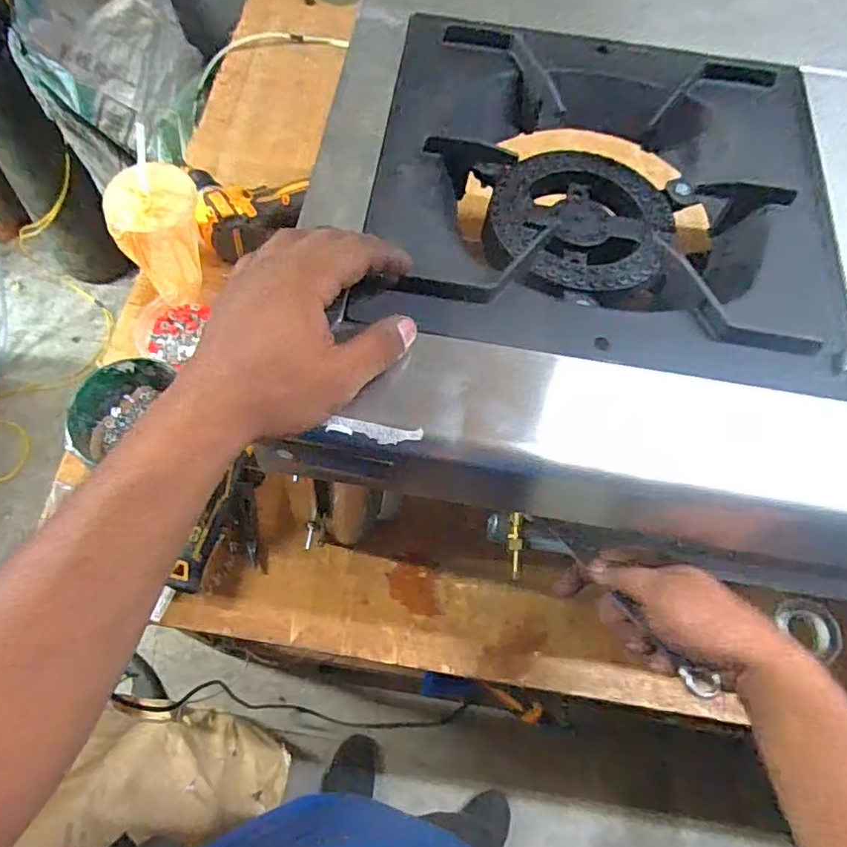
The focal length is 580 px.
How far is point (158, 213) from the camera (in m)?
0.570
